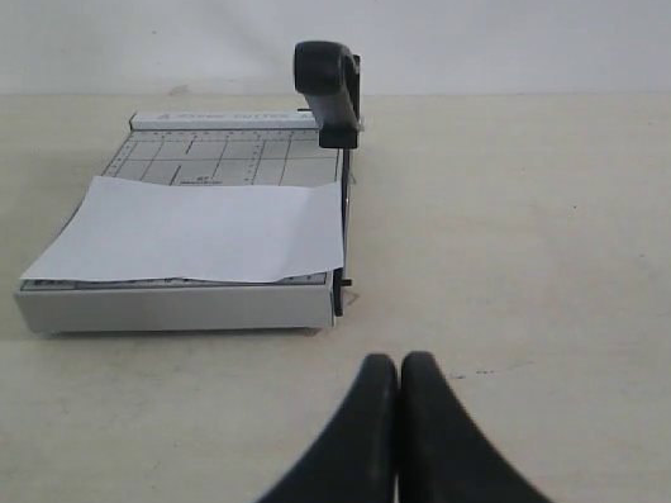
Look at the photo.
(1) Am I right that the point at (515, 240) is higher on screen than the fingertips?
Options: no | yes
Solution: yes
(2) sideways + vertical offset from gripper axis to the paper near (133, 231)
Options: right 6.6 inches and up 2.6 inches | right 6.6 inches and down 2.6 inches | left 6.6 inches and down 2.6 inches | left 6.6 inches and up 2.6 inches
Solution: left 6.6 inches and down 2.6 inches
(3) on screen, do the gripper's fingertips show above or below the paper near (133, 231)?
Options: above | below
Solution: below
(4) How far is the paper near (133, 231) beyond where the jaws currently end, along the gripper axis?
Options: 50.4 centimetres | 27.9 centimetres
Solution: 27.9 centimetres
